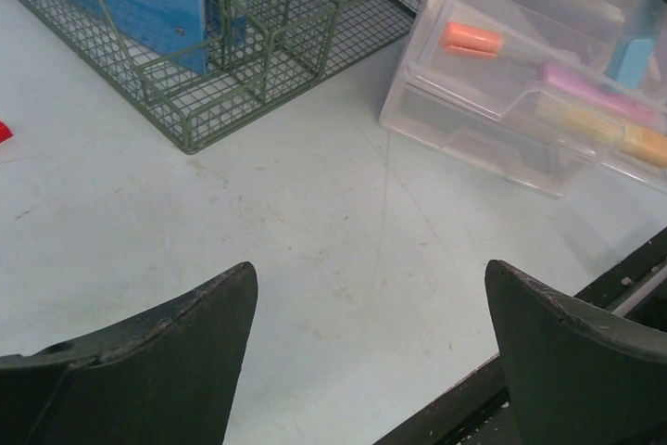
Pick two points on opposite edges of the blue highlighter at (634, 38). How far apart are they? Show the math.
True size: about 2.6 cm
Edge pixels: (623, 34), (654, 47)
Size in the image = sqrt((654 - 623)^2 + (47 - 34)^2) = 34 px
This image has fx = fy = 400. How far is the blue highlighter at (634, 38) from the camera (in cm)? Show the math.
Distance = focal length * true size / size in the image = 400 * 2.6 / 34 = 30.6 cm
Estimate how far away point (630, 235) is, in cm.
47.1
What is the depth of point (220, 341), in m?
0.115
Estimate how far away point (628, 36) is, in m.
0.312
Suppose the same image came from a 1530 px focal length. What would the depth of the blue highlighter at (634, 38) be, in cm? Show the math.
Distance = focal length * true size / size in the image = 1530 * 2.6 / 34 = 117.0 cm
